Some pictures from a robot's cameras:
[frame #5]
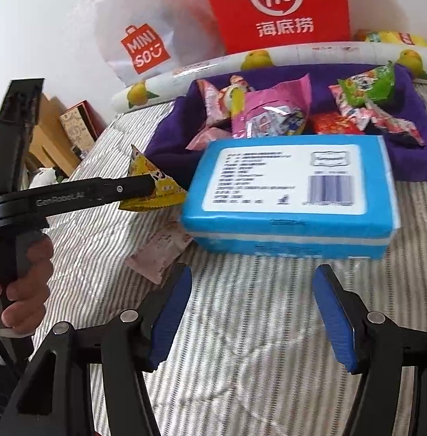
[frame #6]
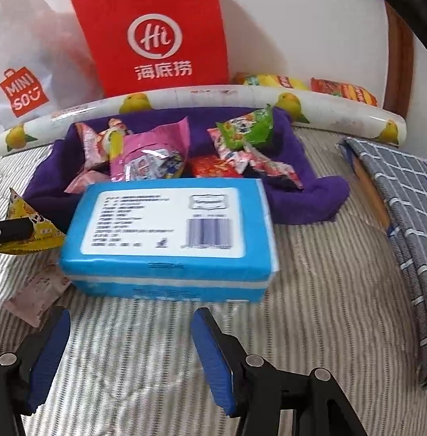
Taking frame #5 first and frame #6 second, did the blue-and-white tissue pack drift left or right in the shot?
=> Left
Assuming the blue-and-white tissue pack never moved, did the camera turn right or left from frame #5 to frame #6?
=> Right
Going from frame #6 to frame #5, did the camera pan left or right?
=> Left
